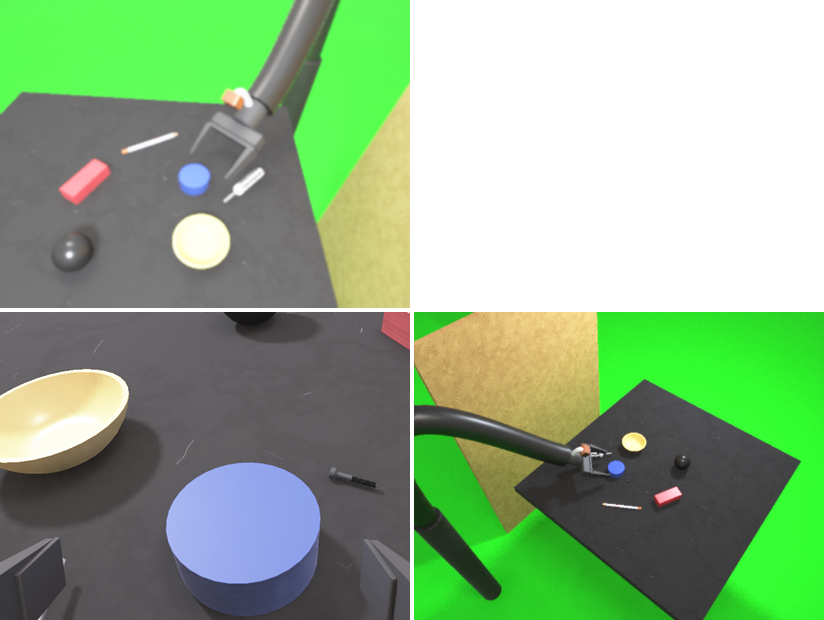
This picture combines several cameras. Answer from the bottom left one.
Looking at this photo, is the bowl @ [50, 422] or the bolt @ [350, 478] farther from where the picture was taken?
the bowl
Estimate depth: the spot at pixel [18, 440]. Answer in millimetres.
234 mm
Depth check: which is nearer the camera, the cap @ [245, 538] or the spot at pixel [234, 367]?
the cap @ [245, 538]
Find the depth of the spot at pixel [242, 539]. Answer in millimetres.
135 mm
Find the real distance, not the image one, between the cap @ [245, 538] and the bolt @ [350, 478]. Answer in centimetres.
6.9 cm
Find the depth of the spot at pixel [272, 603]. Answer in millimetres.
133 mm
